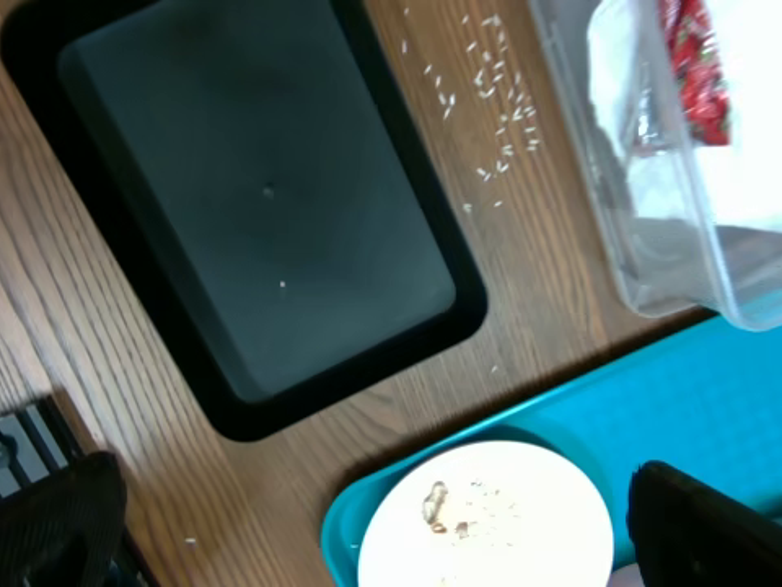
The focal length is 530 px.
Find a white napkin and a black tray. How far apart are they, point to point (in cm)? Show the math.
White napkin: pixel (760, 172), depth ≈ 34.2 cm
Black tray: pixel (289, 247), depth ≈ 34.3 cm
Gap in the image plane ≈ 31.0 cm
Depth gap = 34.3 - 34.2 = 0.1 cm
Total distance = √(gap in the image plane² + depth gap²) = √(31.0² + 0.1²) = 31.0 cm
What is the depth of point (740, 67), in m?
0.32
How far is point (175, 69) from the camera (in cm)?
31.7
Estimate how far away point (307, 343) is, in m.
0.35
